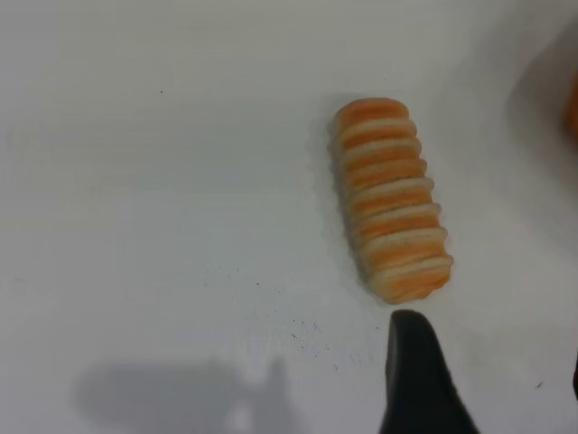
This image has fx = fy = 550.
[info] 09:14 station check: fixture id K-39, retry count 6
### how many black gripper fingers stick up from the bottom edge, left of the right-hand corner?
just one

### Answer this for the image: point (13, 415) closer to the camera than point (470, 306)?
yes

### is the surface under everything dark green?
no, it's whitish

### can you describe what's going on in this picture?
a ridged, orange-brown bread-like item lies on a pale, scuffed surface. a dark gripper finger pokes in from the bottom, and part of something orange shows at the right edge. there are soft shadows at the lower left and upper right.

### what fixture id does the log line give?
the fixture id is K-39.

### the depth at point (114, 102)?
0.357 m

### Give me the depth of the spot at (391, 200).
0.318 m

### Judging from the image, how far is point (326, 339) from the spot at (391, 200)?
0.092 m

